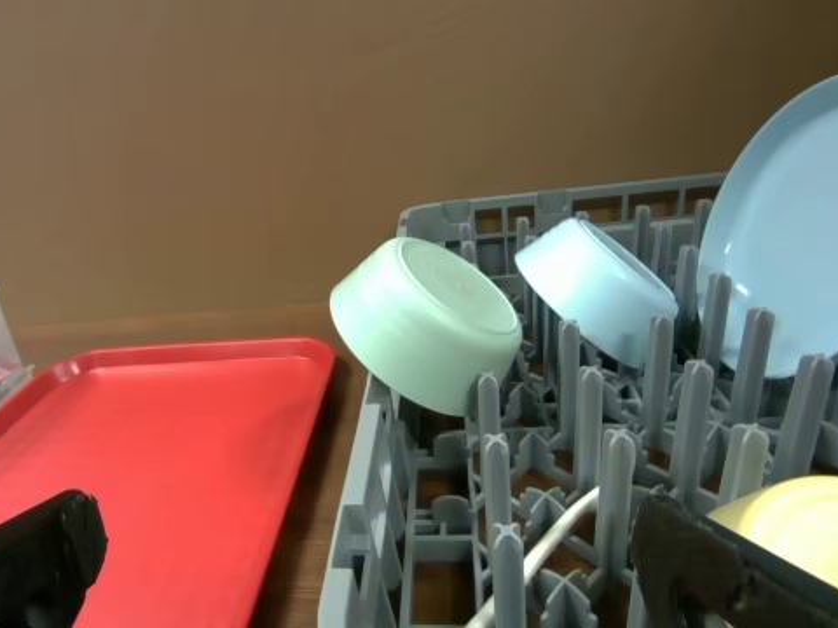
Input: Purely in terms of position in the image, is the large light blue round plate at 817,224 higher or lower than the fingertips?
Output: In the image, the large light blue round plate at 817,224 appears higher than the fingertips.
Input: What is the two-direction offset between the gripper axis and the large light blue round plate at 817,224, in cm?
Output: It's 28.9 cm right and 2.6 cm down.
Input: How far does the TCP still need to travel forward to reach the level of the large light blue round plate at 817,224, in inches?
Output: Approximately 11.1 in.
